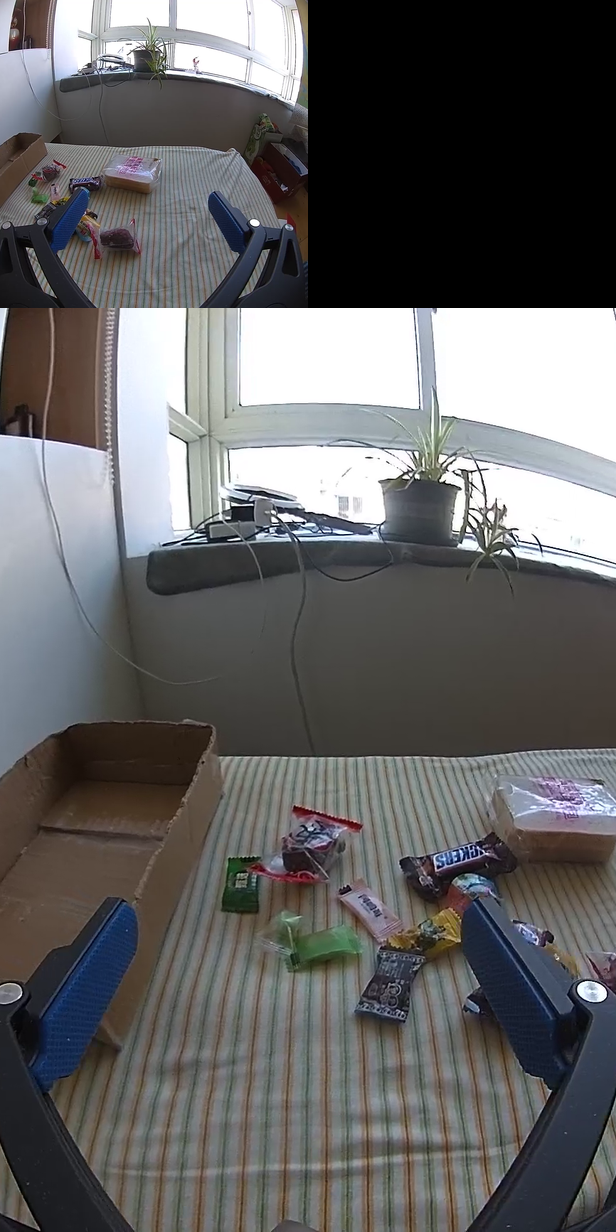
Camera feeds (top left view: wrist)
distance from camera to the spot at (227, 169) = 340 millimeters.
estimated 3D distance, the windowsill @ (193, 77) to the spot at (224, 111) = 248 millimeters.
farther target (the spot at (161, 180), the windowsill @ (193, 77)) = The windowsill @ (193, 77).
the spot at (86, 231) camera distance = 185 millimeters.
